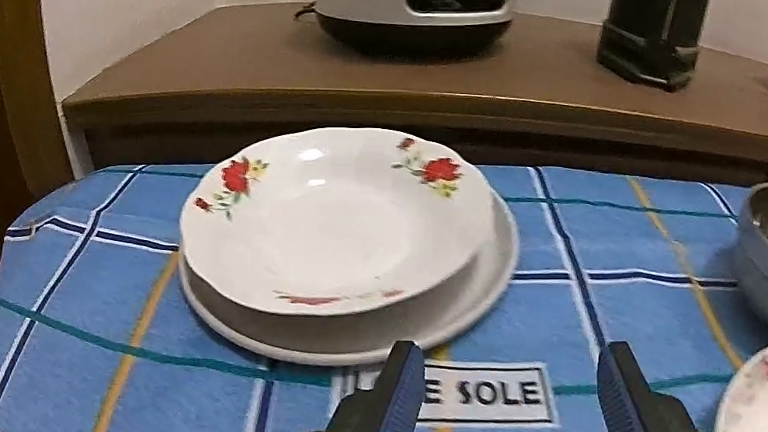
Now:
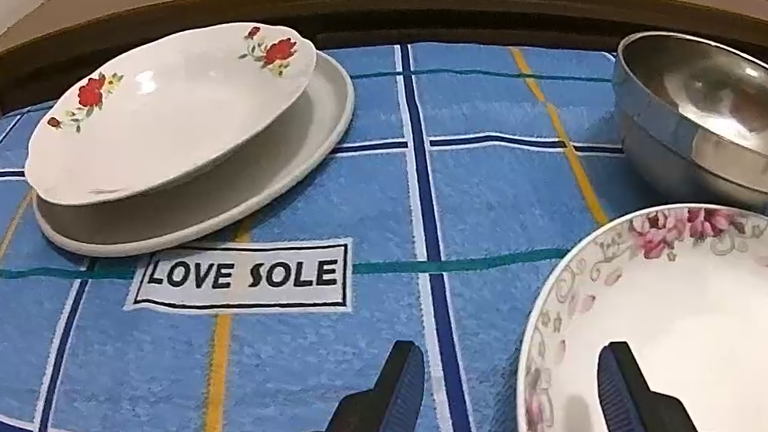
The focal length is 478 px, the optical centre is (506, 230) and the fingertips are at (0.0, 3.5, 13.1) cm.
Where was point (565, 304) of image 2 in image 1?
[725, 423]
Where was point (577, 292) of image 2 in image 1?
[730, 412]
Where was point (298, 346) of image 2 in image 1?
out of view
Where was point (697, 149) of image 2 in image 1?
out of view
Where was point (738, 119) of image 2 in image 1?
out of view
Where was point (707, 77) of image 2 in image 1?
out of view
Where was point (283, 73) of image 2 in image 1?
[452, 196]
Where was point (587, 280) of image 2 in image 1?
[736, 402]
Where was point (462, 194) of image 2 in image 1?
[624, 325]
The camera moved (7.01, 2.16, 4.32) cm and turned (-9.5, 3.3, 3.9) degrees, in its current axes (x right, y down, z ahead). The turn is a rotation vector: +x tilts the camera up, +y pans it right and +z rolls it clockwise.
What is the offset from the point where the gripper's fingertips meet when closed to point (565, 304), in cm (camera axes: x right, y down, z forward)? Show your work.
In image 1: (725, 423)
Lens distortion: too large to triangulate
Estimated depth ~ 14.9 cm
Right of the camera = (x - centre x) * depth / focal length = (565 - 506) * 14.9 / 478 = 1.8 cm
Down from the camera = (y - centre y) * depth / focal length = (304 - 230) * 14.9 / 478 = 2.3 cm
Offset = (right, down, depth) - fingertips = (1.8, 2.3, 14.9) - (0.0, 3.5, 13.1) = (1.8, -1.2, 1.8) cm
Between the fingers? no
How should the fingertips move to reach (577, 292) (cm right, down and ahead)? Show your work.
In image 1: (730, 412)
Lens distortion: too large to triangulate
Estimated depth ~ 15.5 cm
Right of the camera = (x - centre x) * depth / focal length = (577 - 506) * 15.5 / 478 = 2.3 cm
Down from the camera = (y - centre y) * depth / focal length = (292 - 230) * 15.5 / 478 = 2.0 cm
Offset = (right, down, depth) - fingertips = (2.3, 2.0, 15.5) - (0.0, 3.5, 13.1) = (2.3, -1.5, 2.4) cm
Between the fingers? no
